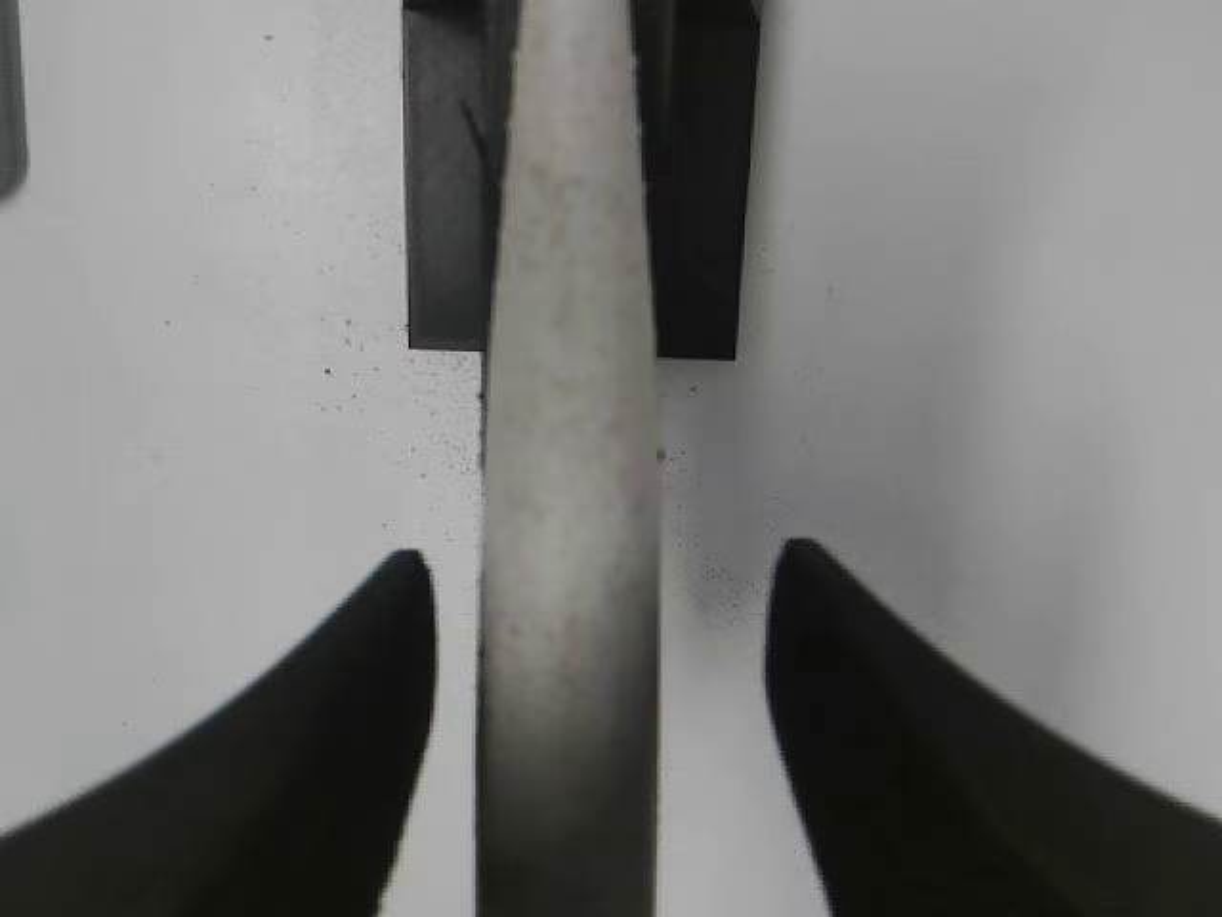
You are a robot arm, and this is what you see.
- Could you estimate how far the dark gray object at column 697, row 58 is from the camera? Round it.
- Its depth is about 21 cm.
